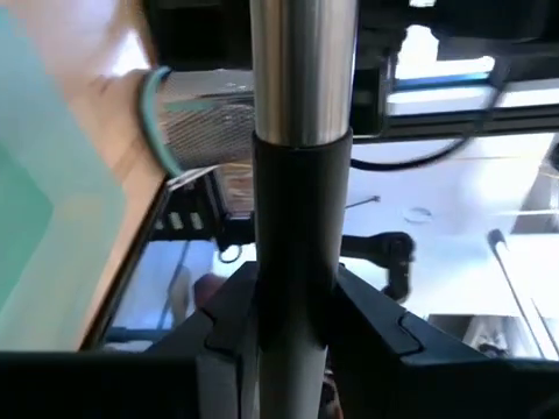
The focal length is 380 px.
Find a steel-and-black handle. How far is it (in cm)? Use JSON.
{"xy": [303, 139], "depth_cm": 6.6}
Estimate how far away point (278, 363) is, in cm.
9.0
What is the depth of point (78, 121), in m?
0.39
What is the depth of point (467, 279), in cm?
340.8
